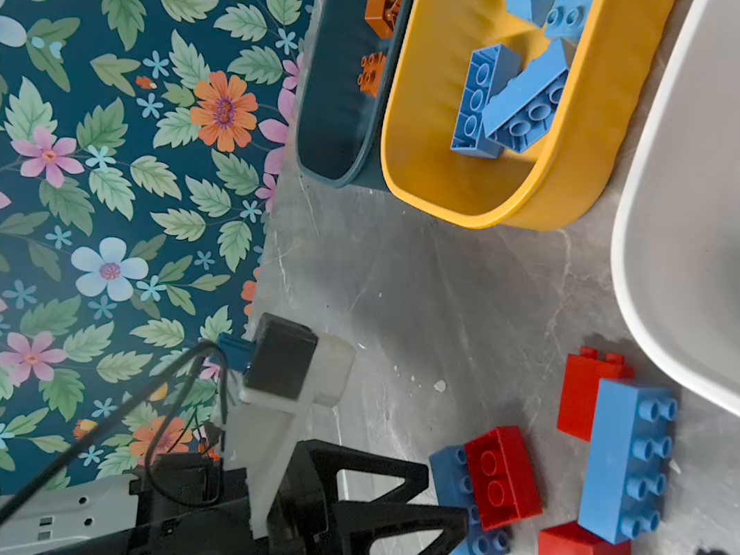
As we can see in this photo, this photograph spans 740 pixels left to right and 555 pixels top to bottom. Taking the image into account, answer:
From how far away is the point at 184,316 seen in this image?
2.799 feet

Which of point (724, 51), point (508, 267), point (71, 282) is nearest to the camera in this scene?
point (724, 51)

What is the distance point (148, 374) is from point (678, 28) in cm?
86.5

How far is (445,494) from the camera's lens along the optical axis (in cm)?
26.9

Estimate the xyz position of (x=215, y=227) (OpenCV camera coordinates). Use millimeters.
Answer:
(-244, -74, 832)

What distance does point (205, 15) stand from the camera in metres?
0.75

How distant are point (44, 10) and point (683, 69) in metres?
0.77

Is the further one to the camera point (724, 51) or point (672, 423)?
point (672, 423)

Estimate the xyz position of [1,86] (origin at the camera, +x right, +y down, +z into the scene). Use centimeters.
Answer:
(-45.1, -21.8, 69.0)

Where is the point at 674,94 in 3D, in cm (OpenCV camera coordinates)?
(10.9, -6.1, 15.6)

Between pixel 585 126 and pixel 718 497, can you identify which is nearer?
pixel 718 497

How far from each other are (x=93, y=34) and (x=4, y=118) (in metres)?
0.15

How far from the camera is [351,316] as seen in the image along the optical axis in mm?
485

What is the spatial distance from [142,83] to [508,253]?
645mm

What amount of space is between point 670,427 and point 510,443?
0.09m

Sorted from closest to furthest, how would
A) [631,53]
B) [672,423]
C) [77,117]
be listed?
[672,423]
[631,53]
[77,117]

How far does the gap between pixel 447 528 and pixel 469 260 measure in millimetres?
170

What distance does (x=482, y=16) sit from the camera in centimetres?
32.9

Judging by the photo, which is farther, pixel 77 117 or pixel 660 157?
pixel 77 117

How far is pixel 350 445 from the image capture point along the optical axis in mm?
444

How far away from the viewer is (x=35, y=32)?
27.06 inches

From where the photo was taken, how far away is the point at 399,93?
0.33m

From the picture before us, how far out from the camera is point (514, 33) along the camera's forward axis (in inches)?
12.79
